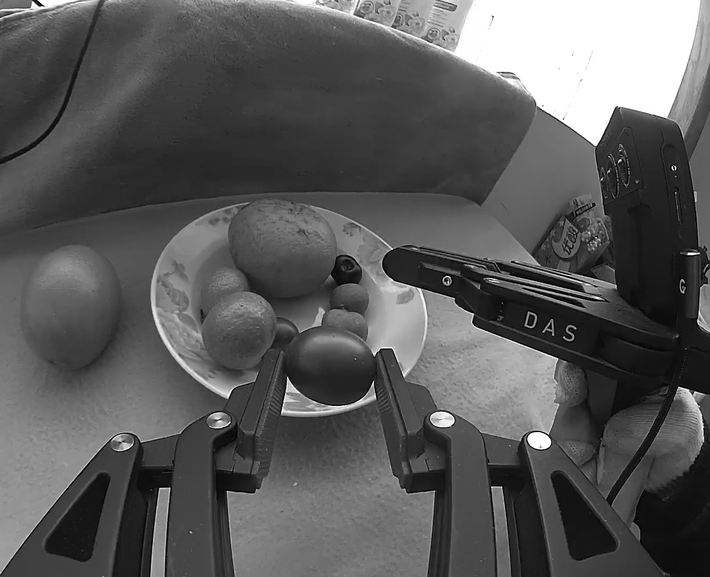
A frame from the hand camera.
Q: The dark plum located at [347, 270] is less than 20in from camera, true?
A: yes
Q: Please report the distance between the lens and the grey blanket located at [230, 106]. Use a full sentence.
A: In this image, the depth of the grey blanket located at [230, 106] is roughly 7.8in.
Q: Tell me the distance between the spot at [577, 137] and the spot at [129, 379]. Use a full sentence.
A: From the spot at [577, 137] to the spot at [129, 379] it is 28.6in.
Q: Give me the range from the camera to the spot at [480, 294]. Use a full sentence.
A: Seen from the camera, the spot at [480, 294] lies at a depth of 4.8in.
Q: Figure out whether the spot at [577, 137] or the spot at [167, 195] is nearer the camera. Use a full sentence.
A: In this photo, of the spot at [167, 195] and the spot at [577, 137], the one closer to the camera is the spot at [167, 195].
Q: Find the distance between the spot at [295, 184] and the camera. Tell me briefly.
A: Measured from the camera, the spot at [295, 184] is 11.8in away.
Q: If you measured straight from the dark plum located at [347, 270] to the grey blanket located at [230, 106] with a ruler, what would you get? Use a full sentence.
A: distance from the dark plum located at [347, 270] to the grey blanket located at [230, 106] is roughly 5.9in
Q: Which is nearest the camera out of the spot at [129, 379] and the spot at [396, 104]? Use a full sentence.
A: Of the spot at [129, 379] and the spot at [396, 104], the camera is closer to the spot at [129, 379].
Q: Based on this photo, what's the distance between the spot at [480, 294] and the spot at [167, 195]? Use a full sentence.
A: The spot at [480, 294] and the spot at [167, 195] sit about 9.6in from each other.
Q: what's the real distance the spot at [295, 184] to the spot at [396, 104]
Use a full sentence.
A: The segment joining the spot at [295, 184] and the spot at [396, 104] has a length of 4.9in.
